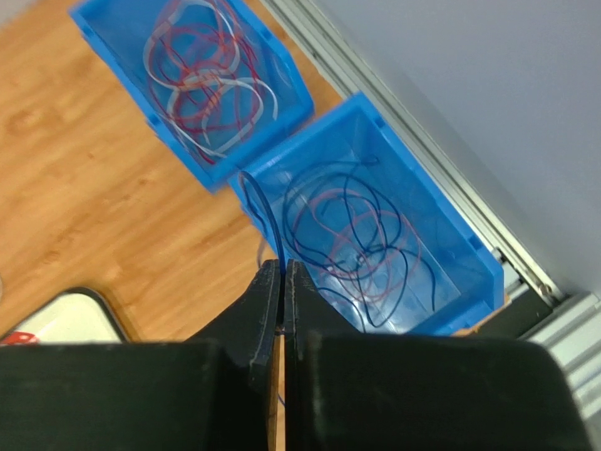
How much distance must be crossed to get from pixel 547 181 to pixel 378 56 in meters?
0.249

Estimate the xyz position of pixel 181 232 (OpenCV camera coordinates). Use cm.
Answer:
(-14.6, 0.8, 48.6)

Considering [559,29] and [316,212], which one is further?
[316,212]

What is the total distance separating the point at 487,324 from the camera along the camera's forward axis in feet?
1.504

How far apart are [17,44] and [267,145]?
414 mm

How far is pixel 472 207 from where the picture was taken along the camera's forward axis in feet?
1.639

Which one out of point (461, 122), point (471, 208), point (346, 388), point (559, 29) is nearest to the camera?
point (346, 388)

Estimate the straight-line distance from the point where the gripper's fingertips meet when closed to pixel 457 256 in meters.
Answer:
0.286

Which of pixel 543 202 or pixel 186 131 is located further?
pixel 186 131

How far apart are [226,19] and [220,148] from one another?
149mm

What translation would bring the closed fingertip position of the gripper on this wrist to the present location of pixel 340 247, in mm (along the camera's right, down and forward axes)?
(53, 8, 316)

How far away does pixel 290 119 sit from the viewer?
0.444 m

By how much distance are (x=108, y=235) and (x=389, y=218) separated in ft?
1.123

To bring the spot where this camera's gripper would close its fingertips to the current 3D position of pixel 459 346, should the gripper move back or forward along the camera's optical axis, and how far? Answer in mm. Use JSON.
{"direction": "back", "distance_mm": 115}

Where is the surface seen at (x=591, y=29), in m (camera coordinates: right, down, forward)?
(0.174, -0.117, 0.248)

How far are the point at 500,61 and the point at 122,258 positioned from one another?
446 mm

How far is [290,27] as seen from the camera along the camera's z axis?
21.69 inches

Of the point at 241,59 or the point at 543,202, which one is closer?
the point at 543,202

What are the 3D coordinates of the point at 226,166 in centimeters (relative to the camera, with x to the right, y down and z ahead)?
(-8.1, -6.5, 43.8)

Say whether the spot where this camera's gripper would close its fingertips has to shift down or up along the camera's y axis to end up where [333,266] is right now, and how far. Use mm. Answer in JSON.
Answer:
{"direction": "down", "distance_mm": 30}

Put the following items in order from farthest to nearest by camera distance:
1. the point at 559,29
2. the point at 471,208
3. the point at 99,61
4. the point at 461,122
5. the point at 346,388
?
1. the point at 99,61
2. the point at 471,208
3. the point at 461,122
4. the point at 559,29
5. the point at 346,388

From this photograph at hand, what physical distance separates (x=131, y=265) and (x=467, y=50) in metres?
0.425

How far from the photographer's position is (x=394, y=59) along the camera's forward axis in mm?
476

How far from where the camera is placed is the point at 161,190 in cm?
49.7

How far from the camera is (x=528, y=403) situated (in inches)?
1.24

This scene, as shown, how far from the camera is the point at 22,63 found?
0.545m

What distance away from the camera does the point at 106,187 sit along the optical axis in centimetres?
50.4
